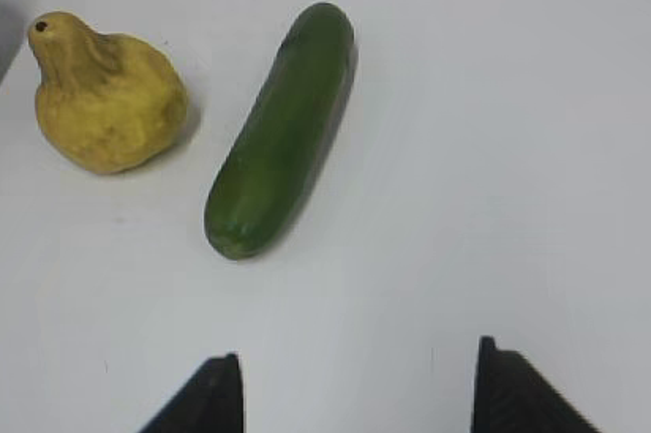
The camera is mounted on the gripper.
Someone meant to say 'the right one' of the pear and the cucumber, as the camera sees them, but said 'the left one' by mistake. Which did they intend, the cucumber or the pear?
the cucumber
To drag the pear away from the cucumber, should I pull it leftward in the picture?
yes
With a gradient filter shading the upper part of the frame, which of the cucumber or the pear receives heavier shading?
the pear
